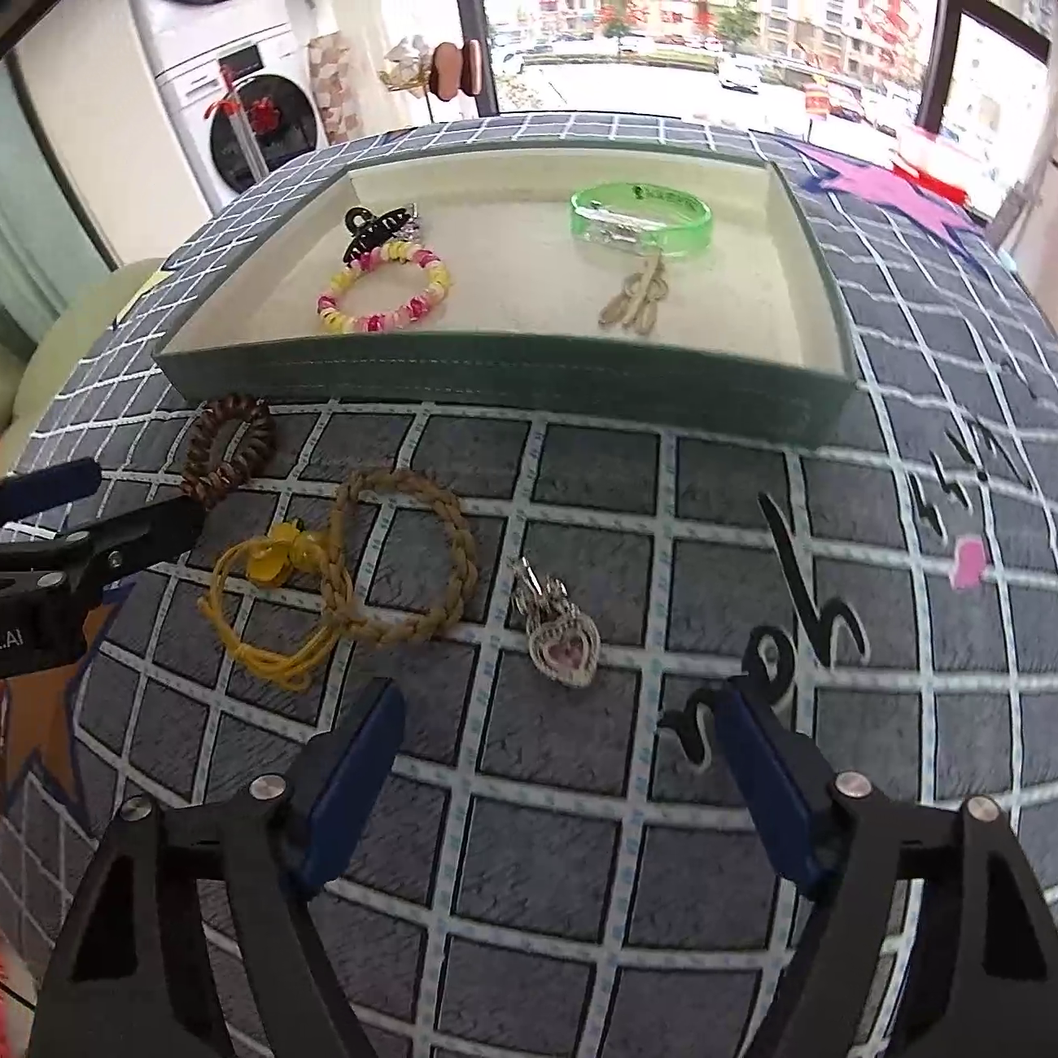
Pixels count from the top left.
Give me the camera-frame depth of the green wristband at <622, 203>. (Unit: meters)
~0.229 meters
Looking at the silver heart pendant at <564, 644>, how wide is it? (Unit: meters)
~0.018 meters
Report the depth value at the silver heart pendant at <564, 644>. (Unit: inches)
~5.0 inches
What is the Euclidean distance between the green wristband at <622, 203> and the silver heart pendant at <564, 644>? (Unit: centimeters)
~24.6 centimeters
